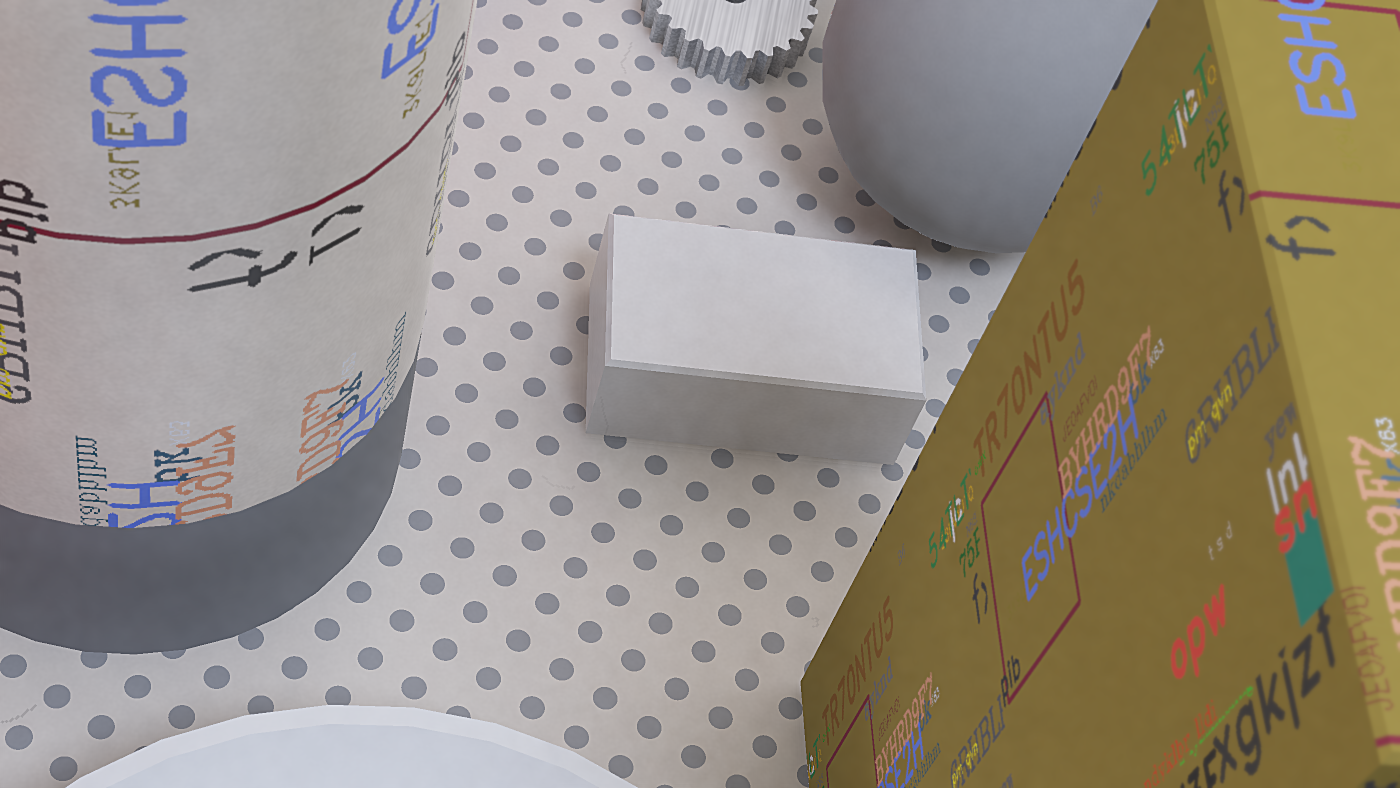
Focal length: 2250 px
the surface at (1230, 232) observed depth: 8 inches.
the block at (753, 341) depth value: 15 inches.
the surface at (70, 722) depth beyond the surface at (155, 199): 3 inches.
the surface at (707, 276)/the surface at (98, 584) farther from lens: The surface at (707, 276).
camera range to the surface at (896, 586): 13 inches.
distance camera to the surface at (289, 374): 12 inches.
d(the surface at (1230, 232), the block at (753, 341)): 7 inches.
